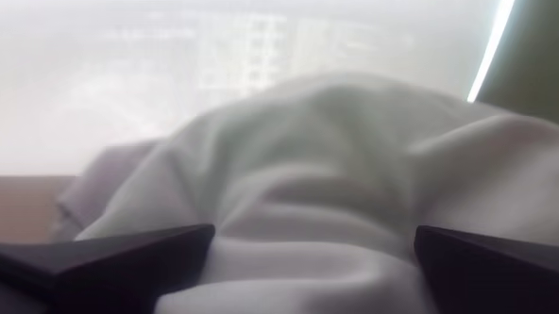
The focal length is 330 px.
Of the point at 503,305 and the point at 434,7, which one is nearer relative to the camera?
the point at 503,305

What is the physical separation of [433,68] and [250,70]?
289 mm

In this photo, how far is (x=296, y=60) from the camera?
430 mm

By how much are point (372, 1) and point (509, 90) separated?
0.930 ft

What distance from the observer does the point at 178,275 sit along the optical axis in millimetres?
84

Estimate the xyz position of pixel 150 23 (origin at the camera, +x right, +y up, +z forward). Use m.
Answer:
(-0.173, 0.172, 0.376)

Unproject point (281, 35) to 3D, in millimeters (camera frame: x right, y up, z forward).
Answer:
(1, 160, 406)

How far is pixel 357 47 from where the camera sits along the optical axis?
427 mm

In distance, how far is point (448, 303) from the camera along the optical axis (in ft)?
0.251

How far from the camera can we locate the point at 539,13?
348 mm

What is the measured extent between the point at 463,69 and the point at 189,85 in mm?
441

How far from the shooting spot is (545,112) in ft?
1.248

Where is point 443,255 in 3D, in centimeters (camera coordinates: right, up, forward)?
(4.6, -2.8, 8.1)

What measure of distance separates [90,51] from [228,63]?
0.204 metres

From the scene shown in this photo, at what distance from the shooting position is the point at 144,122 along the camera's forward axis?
1.445ft

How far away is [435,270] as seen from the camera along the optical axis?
8.5 centimetres

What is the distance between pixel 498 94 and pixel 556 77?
0.120 metres

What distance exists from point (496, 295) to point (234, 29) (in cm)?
40.7

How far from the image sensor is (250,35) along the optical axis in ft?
1.320

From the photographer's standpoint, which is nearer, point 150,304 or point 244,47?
point 150,304
